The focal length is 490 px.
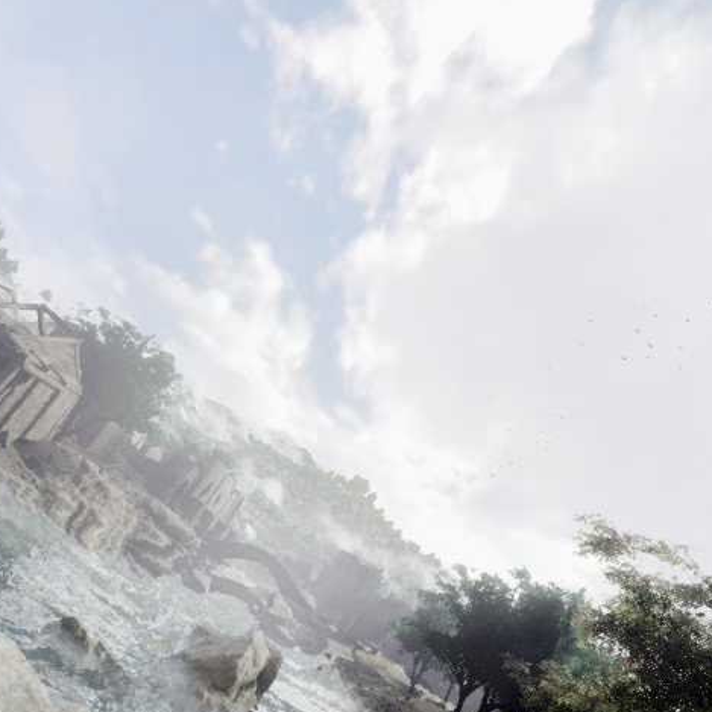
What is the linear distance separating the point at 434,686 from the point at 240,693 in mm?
51985

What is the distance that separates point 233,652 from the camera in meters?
16.3

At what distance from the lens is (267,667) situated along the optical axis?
18673mm

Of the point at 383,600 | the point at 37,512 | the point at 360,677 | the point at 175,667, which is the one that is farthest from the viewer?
the point at 383,600

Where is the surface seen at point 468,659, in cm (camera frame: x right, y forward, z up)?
(704, 2947, -1933)

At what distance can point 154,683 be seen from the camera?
14.8m

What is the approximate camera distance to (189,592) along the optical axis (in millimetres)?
35689

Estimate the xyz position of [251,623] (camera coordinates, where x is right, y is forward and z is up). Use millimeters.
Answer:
(-8976, 38565, -22904)

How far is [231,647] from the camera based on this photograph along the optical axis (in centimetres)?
1720

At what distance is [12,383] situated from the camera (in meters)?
30.8

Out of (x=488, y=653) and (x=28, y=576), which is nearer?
(x=28, y=576)

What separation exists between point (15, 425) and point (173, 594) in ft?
54.9

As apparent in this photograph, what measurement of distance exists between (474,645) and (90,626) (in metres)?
23.2

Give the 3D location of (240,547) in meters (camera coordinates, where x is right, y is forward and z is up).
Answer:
(-14.49, 57.32, -24.06)

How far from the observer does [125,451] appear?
6987 centimetres

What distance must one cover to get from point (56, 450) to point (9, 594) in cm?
1656

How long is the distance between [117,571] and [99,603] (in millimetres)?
7508

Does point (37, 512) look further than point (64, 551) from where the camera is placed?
Yes

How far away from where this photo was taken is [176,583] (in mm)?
35544

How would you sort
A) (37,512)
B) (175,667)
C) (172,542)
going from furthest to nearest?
1. (172,542)
2. (37,512)
3. (175,667)

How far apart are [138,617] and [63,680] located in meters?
12.1

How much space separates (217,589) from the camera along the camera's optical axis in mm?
44089
